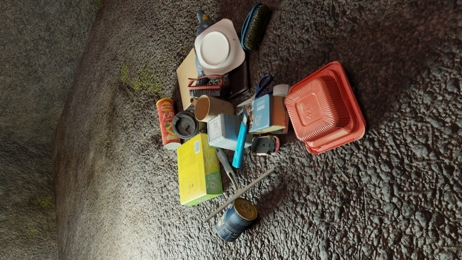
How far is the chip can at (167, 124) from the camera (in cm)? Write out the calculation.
Opposite edges: (164, 98), (172, 150)
Real size parallel to the image plane ≈ 21.3 cm
Apparent size = √((172 - 164)² + (150 - 98)²) = 53 px
Focal length ≈ 330 px
Distance = focal length × real size / apparent size = 330 × 21.3 / 53 = 132.6 cm
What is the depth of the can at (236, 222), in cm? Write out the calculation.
Opposite edges: (251, 202), (220, 237)
Real size parallel to the image plane ≈ 13.2 cm
Apparent size = √((251 - 220)² + (237 - 202)²) = 47 px
Distance = focal length × real size / apparent size = 330 × 13.2 / 47 = 92.7 cm
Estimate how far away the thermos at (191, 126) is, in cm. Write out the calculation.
Opposite edges: (174, 116), (196, 133)
Real size parallel to the image plane ≈ 9.7 cm
Apparent size = √((196 - 174)² + (133 - 116)²) = 28 px
Distance = focal length × real size / apparent size = 330 × 9.7 / 28 = 114.3 cm
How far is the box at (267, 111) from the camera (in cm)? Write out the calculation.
Opposite edges: (243, 112), (286, 112)
Real size parallel to the image plane ≈ 11.5 cm
Apparent size = 286 - 243 = 43 px
Distance = focal length × real size / apparent size = 330 × 11.5 / 43 = 88.3 cm
